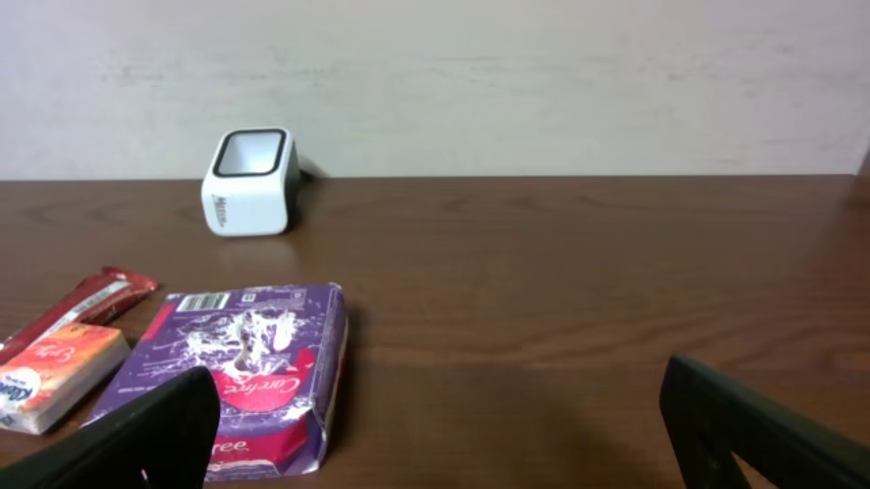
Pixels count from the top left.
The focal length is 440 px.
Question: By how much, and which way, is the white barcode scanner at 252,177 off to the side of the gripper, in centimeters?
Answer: left: 19.0 centimeters

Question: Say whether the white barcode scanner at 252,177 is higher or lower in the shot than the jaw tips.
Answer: higher

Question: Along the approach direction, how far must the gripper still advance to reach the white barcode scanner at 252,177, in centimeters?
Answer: 37.5 centimeters

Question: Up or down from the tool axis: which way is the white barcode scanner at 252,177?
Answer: down

